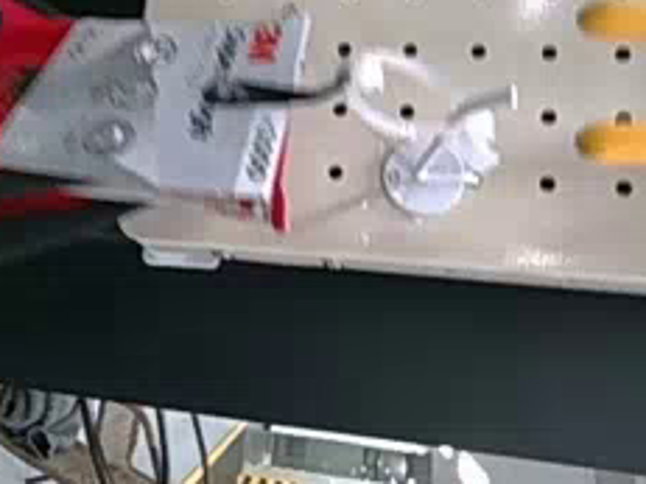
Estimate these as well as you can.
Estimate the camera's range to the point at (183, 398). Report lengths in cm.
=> 32 cm
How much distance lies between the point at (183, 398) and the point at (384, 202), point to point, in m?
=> 0.15 m
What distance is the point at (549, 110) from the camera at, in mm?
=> 272 mm
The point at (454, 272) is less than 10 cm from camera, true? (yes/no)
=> no
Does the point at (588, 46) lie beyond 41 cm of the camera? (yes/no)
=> no
